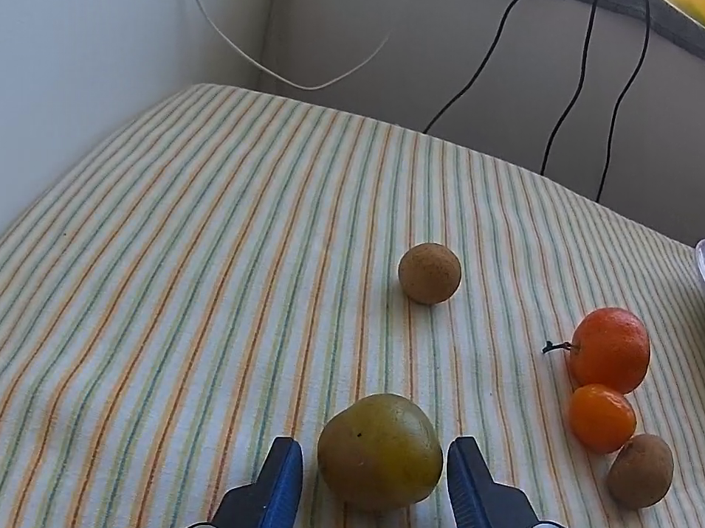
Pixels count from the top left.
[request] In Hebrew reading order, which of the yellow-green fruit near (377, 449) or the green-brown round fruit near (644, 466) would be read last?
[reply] the yellow-green fruit
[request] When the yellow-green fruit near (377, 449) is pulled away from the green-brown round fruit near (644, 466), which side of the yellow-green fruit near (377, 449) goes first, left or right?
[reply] left
